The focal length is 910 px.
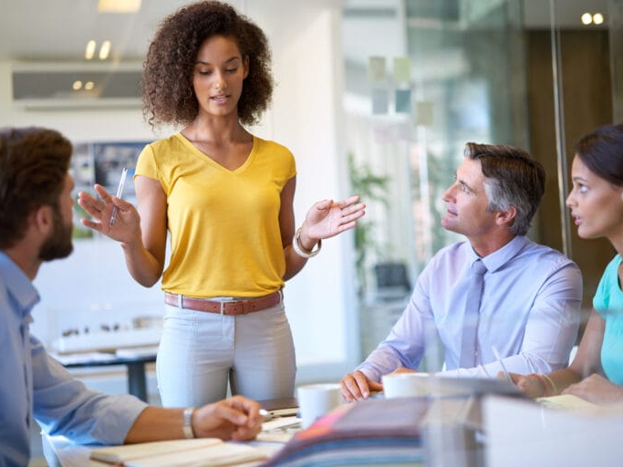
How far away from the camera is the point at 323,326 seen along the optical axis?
20.8ft

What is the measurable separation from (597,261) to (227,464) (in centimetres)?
401

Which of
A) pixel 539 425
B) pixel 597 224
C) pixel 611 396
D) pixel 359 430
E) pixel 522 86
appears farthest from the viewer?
pixel 522 86

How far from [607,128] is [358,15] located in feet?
15.6

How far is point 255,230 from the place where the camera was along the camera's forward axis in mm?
2369

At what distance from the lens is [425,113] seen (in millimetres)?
6087

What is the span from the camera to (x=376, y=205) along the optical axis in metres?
6.94

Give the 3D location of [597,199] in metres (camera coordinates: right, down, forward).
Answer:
(0.68, -0.08, 2.17)

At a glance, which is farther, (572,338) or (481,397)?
(572,338)

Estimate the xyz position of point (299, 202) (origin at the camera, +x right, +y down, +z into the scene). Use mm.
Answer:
(-80, -212, 6144)

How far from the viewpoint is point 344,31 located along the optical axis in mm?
6672

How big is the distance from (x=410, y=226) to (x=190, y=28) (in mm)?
4195

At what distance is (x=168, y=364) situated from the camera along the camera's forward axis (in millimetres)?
2255

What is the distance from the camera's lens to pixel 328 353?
6.45 metres

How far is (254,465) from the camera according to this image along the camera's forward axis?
4.21 feet

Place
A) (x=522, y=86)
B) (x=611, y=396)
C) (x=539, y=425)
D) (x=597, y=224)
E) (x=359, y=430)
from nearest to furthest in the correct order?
(x=539, y=425), (x=359, y=430), (x=611, y=396), (x=597, y=224), (x=522, y=86)

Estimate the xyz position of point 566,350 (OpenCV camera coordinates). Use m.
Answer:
(0.37, 0.17, 1.32)

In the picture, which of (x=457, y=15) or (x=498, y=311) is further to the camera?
(x=457, y=15)

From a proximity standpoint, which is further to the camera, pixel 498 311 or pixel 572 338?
pixel 498 311

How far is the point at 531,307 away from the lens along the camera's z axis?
2079 mm

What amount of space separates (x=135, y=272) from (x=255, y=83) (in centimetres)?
73

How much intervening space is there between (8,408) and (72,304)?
422 centimetres

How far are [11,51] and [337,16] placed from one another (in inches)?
92.0
